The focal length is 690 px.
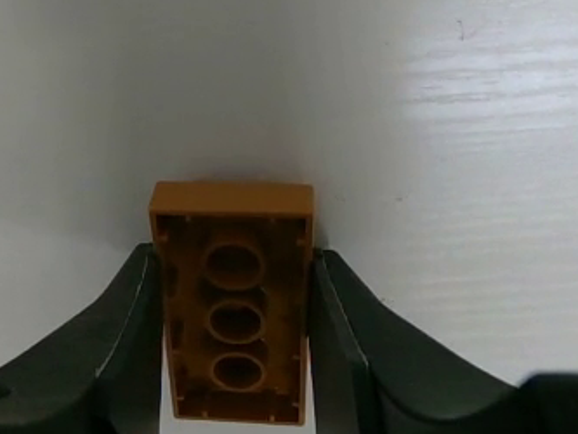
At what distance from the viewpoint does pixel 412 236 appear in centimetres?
14.9

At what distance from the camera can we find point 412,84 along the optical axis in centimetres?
12.7

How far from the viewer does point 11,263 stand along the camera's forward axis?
157mm

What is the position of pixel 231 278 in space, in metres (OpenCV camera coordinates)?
(-0.012, 0.012, 0.138)

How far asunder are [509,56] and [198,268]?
0.223ft

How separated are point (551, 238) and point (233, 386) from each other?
0.248 ft

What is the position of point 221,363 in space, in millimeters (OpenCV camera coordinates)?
(-15, 32, 154)

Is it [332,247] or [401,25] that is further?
[332,247]

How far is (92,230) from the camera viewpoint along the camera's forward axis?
5.92 inches

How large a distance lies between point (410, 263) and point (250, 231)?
40 millimetres

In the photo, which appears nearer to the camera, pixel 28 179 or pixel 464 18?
pixel 464 18

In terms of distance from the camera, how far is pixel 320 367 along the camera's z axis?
0.270ft

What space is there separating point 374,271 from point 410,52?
53 millimetres

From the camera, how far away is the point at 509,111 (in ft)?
0.43

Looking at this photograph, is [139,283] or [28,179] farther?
[28,179]

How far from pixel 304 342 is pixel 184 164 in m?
0.06

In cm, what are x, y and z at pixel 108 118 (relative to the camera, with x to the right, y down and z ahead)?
(-3.6, -1.9, 13.3)

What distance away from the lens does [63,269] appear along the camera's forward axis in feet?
0.52

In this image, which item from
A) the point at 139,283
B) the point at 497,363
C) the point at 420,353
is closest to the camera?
the point at 420,353

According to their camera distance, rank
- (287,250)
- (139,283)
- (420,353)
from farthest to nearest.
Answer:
(287,250)
(139,283)
(420,353)

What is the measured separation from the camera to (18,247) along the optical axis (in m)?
0.15

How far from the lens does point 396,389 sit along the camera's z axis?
0.07 meters

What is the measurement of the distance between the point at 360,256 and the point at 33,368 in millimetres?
89
